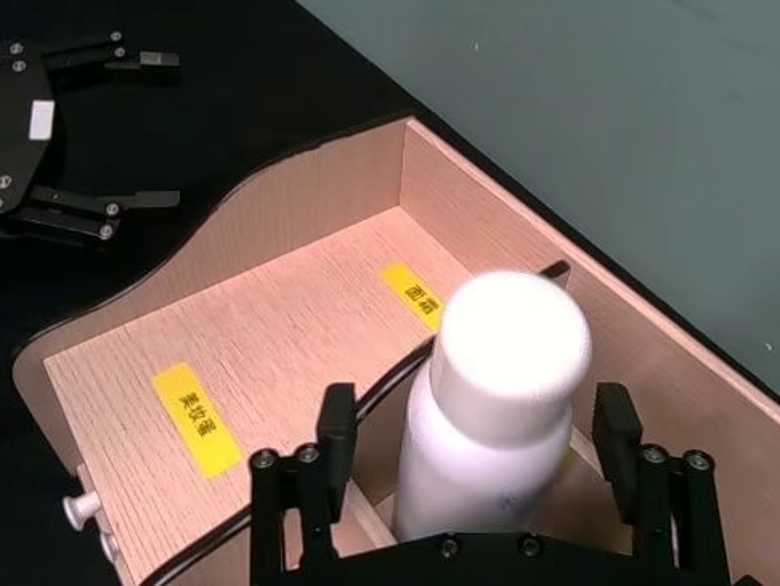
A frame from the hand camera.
Check whether the width of the white cap at x=509, y=363 is under 0.06 meters. Write 1 for yes and 0 for no. -> 1
